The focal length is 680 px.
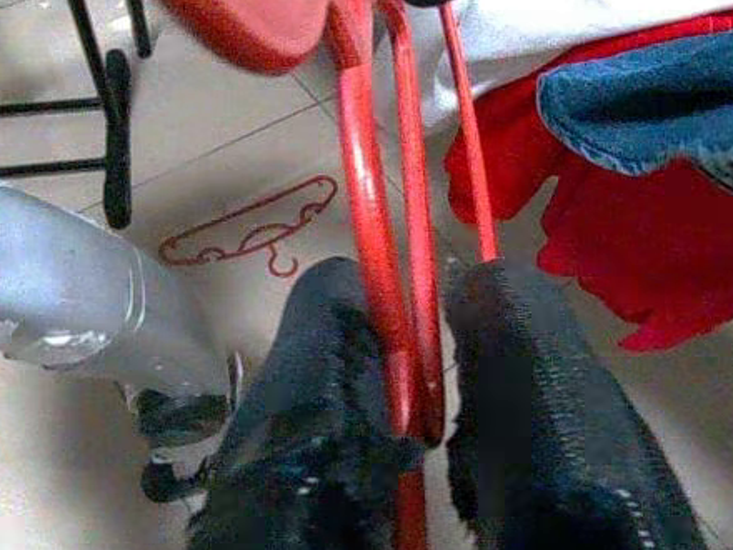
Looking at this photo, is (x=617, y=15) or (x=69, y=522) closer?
(x=617, y=15)

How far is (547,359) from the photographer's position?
68 millimetres

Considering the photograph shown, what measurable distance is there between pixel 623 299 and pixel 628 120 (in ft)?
0.64

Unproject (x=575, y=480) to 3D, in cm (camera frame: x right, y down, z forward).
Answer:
(1.7, 1.7, 5.7)

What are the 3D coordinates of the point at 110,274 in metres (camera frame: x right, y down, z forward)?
(-0.168, -0.001, 0.442)

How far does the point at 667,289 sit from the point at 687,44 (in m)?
0.19

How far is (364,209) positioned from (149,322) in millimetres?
423

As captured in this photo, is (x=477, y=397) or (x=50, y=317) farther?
(x=50, y=317)

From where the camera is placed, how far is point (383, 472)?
65 mm

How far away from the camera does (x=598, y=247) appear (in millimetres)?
441

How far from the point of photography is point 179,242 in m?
1.06

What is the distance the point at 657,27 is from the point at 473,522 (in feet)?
1.00

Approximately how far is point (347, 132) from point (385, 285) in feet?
0.06

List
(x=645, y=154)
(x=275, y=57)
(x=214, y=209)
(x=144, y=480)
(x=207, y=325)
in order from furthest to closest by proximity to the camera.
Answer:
(x=214, y=209) → (x=144, y=480) → (x=207, y=325) → (x=645, y=154) → (x=275, y=57)

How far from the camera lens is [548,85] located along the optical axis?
12.34 inches

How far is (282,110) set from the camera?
1.23 metres

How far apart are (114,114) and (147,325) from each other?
0.77 meters

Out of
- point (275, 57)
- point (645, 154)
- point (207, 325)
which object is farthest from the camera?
point (207, 325)

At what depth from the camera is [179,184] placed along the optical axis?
112.6 centimetres

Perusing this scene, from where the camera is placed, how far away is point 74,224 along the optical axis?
0.43 meters

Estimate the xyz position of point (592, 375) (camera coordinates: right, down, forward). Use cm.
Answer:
(2.2, 1.0, 6.7)

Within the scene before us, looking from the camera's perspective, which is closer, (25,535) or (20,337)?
(20,337)

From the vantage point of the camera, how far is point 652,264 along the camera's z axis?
41.9cm
